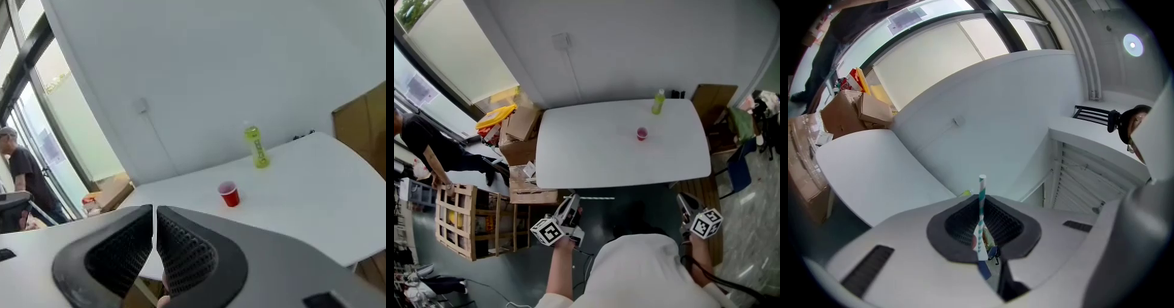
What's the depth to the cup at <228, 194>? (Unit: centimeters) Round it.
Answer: It's roughly 54 centimetres from the lens.
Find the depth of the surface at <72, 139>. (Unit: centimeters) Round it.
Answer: The surface at <72, 139> sits about 150 centimetres away.
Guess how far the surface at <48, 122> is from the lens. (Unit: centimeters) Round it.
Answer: About 134 centimetres.
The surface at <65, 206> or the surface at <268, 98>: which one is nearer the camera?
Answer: That would be the surface at <268, 98>.
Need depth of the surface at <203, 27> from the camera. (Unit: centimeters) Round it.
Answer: Estimated at 68 centimetres.
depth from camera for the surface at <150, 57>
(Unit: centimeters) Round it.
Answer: It's 77 centimetres away.
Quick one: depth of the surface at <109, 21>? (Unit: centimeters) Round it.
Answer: I'd estimate 67 centimetres.
